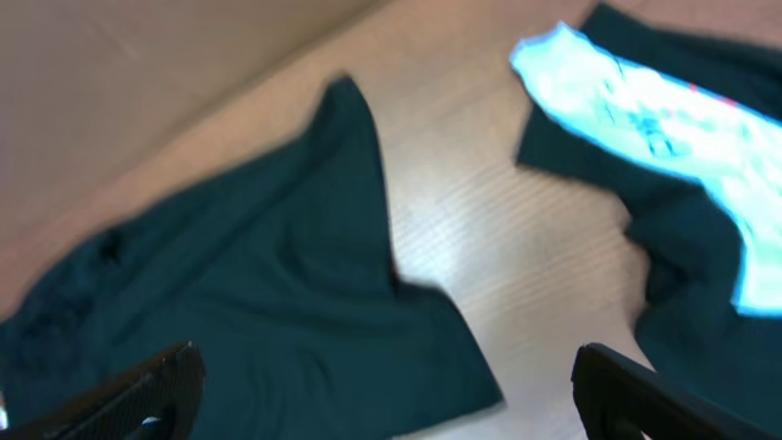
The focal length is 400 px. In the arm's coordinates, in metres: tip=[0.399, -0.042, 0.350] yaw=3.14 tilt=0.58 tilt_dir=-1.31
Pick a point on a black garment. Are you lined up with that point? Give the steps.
Black garment: pixel (246, 270)
Spot straight below the gripper: (443, 290)
Gap right in the picture ~ -0.246 m
Gap up in the picture ~ 0.021 m
Picture right, in the arm's axes = (cos(yaw), sin(yaw)) = (cos(3.14), sin(3.14)) = (-1.000, 0.002)
Picture up, in the arm's axes = (-sin(yaw), cos(yaw)) = (-0.002, -1.000)
Move = gap right * picture right + gap up * picture up = -0.246 * (-1.000, 0.002) + 0.021 * (-0.002, -1.000) = (0.246, -0.021) m
New position = tip + move = (0.399, -0.042) + (0.246, -0.021) = (0.645, -0.063) m
Distance to move = sqrt(0.246**2 + (-0.021)**2) = 0.247 m
Lined up (within 0.02 m)? 0.247 >= 0.02, so no
